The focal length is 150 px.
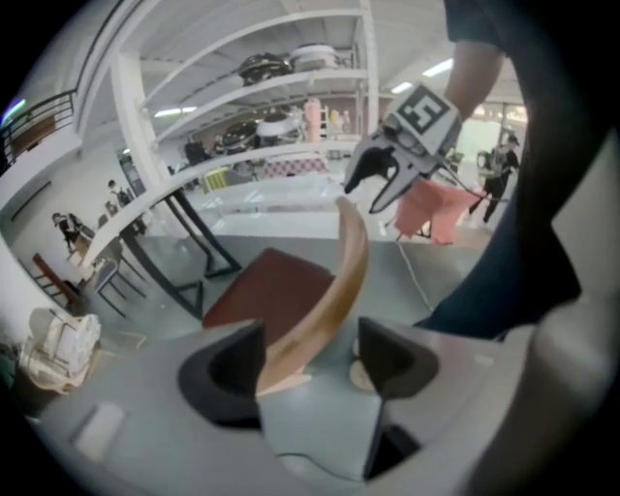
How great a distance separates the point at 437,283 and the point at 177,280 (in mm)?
2082

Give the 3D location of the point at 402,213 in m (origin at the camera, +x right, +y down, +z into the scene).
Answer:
(0.811, -0.304, 1.150)

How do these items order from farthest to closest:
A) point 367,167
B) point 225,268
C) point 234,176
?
point 234,176 > point 225,268 > point 367,167

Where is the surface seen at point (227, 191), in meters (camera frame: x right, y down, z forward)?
(-0.991, -0.670, 1.522)

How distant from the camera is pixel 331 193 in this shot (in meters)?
1.076

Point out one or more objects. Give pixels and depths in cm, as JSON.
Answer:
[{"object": "white counter", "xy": [262, 193], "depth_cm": 127.6}]

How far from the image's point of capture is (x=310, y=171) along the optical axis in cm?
184.1

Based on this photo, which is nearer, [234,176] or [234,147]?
[234,147]

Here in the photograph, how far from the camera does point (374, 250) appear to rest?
1.077 meters

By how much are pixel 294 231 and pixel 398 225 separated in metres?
1.097

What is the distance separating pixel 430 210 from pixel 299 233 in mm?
1250

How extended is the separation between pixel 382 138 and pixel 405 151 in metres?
0.045

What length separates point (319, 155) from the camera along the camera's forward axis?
1790 millimetres

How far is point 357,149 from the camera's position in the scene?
0.212 meters

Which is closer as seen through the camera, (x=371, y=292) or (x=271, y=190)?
(x=371, y=292)

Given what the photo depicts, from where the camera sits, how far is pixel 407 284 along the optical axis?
2.759ft

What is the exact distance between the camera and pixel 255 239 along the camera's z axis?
1.347 meters

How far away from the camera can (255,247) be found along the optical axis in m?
1.265
